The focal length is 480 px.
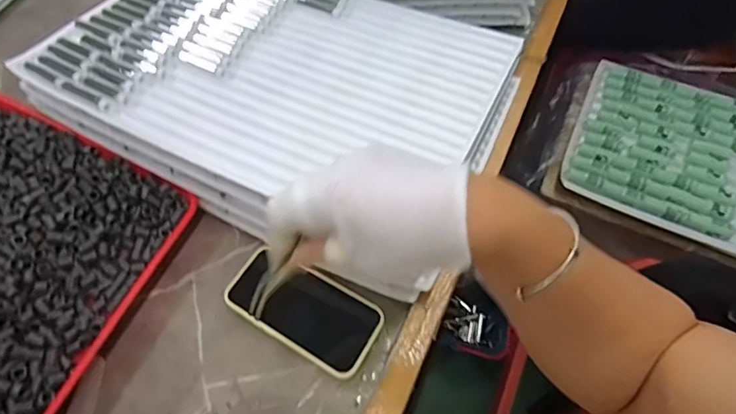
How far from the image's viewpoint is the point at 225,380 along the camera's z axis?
0.44m

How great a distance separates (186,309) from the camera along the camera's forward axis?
47.3cm

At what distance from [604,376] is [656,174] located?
0.57 meters

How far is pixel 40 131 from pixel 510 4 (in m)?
0.64

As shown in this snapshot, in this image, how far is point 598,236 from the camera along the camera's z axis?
32.98 inches

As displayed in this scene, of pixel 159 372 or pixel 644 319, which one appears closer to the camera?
pixel 644 319

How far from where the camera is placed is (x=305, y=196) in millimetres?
260

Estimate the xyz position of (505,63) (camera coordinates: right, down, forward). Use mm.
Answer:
(151, -161, 541)

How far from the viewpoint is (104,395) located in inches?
16.83

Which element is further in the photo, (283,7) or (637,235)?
(637,235)

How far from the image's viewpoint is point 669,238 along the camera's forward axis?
78.1 cm

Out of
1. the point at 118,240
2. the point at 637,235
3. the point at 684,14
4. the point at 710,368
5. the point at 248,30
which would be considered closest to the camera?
the point at 710,368

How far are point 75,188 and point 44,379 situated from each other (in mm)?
192

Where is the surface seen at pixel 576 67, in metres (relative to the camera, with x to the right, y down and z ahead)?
(0.421, -0.285, 1.004)

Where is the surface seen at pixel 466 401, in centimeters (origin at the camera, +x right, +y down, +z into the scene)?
(22.4, 45.0, 115.4)

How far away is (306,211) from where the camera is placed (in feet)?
0.85

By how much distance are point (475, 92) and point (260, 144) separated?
0.778 feet

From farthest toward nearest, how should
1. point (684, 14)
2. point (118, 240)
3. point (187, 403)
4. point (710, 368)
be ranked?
point (684, 14) > point (118, 240) > point (187, 403) > point (710, 368)

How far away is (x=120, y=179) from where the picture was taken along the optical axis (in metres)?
0.50

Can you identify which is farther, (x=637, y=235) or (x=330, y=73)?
(x=637, y=235)

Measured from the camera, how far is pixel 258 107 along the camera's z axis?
0.50 m

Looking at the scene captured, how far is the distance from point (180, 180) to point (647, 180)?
69.4 cm

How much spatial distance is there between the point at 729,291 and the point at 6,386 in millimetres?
811
